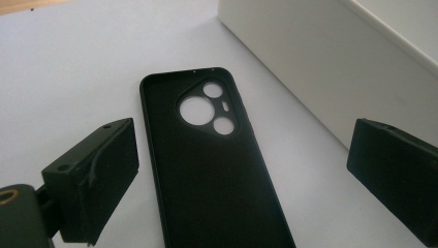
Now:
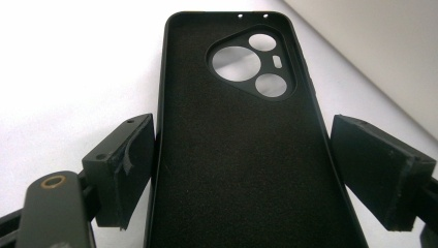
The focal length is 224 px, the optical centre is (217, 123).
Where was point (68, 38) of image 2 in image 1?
[65, 79]
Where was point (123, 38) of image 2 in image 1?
[115, 78]
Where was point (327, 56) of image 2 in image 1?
[277, 91]
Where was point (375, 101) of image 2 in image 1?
[310, 125]
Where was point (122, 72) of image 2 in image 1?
[117, 109]
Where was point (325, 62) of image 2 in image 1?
[276, 96]
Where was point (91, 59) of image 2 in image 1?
[89, 97]
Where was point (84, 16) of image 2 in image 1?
[76, 57]
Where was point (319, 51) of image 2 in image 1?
[271, 86]
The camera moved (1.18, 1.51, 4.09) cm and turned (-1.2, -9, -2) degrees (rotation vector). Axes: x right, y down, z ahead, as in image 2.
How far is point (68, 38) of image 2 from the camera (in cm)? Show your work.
Match in image 1: (65, 79)
Lens distortion: small
With the camera's turn undone = (65, 79) rotated by (1.2, 9, 2) degrees = (113, 74)
Shift in x = 113 - 68 = 45 px
Pixels from centre = 113 - 217 = -104 px
Depth = (focal length * move right - pixels from centre * move ahead) / shift = (224 * 1.18 - (-104) * 4.09) / 45 = (264.32 - (-425.36)) / 45 = 689.68 / 45 = 15.3 cm
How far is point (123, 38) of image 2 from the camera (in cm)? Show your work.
Match in image 1: (115, 78)
Lens distortion: small
With the camera's turn undone = (115, 78) rotated by (1.2, 9, 2) degrees = (156, 73)
Shift in y = 73 - 38 = 35 px
Pixels from centre = 73 - 123 = -50 px
Depth = (focal length * move down - pixels from centre * move ahead) / shift = (224 * 1.51 - (-50) * 4.09) / 35 = (338.24 - (-204.5)) / 35 = 542.74 / 35 = 15.5 cm
